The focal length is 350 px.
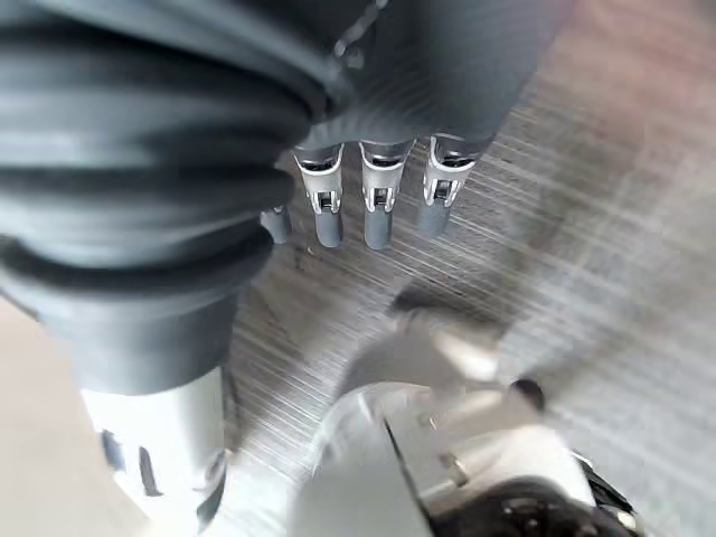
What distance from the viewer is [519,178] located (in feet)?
1.80

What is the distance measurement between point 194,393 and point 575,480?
0.602ft

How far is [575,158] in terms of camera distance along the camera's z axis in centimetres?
52.4

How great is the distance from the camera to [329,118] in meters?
0.07

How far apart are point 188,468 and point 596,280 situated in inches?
25.59

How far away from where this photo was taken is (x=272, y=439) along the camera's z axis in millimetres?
742

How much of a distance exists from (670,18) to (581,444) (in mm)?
645

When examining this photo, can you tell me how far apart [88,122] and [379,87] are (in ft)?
0.22

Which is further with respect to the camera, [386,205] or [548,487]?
[386,205]

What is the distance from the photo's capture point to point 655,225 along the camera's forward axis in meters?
0.51

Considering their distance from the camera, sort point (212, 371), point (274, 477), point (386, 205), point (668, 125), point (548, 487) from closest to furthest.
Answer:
point (212, 371) < point (548, 487) < point (386, 205) < point (668, 125) < point (274, 477)

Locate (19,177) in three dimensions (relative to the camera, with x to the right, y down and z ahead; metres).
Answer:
(-0.037, -0.013, 0.040)

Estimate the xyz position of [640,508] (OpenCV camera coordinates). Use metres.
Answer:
(0.518, 0.381, 0.602)

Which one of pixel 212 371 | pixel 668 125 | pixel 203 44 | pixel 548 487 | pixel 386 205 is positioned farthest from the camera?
pixel 668 125

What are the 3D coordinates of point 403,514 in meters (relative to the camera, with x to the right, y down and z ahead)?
(0.027, 0.098, 0.153)

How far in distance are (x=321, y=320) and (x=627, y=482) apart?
1.968 ft

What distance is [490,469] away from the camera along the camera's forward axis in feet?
0.54

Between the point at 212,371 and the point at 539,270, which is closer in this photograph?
the point at 212,371

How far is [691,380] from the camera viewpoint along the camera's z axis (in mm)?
539

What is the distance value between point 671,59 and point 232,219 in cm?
67.4

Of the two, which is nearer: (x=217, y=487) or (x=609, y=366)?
(x=217, y=487)

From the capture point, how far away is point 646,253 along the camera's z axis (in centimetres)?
52.3

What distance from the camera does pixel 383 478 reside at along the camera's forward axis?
170 millimetres
